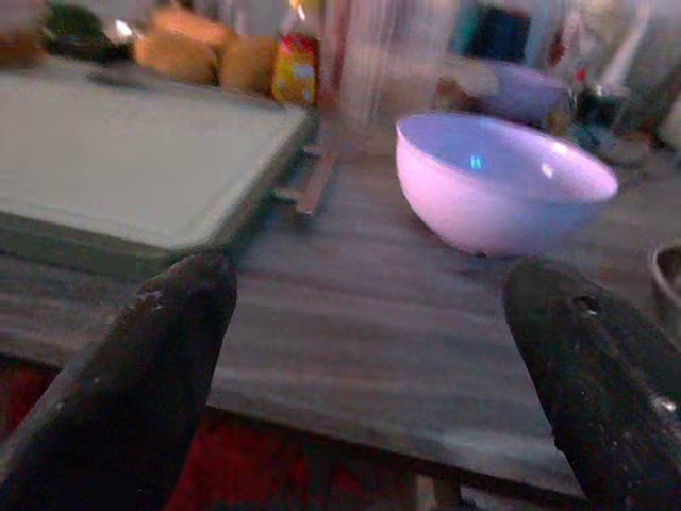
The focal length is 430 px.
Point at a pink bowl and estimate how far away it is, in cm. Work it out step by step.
Pixel: (500, 188)
Edges: (399, 175), (609, 200)
Size in pixels = sqrt((609 - 399)^2 + (200 - 175)^2) = 211 px
Actual size ≈ 11.6 cm
Depth = focal length * actual size / size in pixels = 430 * 11.6 / 211 = 23.6 cm
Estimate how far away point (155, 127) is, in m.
0.34
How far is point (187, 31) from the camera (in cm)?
50.3
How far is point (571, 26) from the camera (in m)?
0.64
